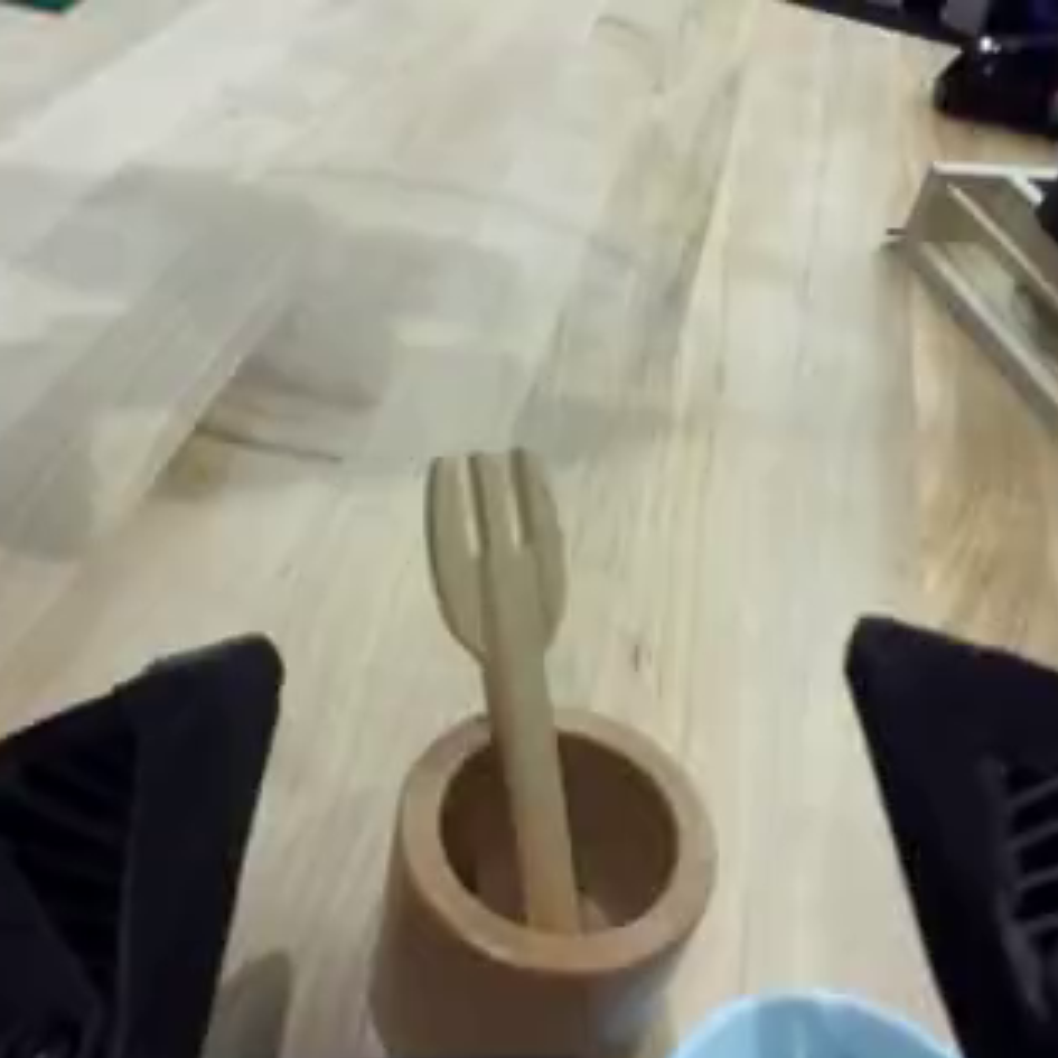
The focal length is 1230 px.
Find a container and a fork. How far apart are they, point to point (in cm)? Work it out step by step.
Container: at (438, 972), depth: about 20.8 cm
Fork: at (505, 676), depth: about 22.2 cm
Gap across the image: about 5.0 cm
Depth gap = 22.2 - 20.8 = 1.4 cm
Distance = sqrt(gap across the image^2 + depth gap^2) = sqrt(5.0^2 + 1.4^2) = 5.2 cm
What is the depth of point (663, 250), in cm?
51.0
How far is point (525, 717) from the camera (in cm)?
21.8
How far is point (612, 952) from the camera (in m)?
0.202
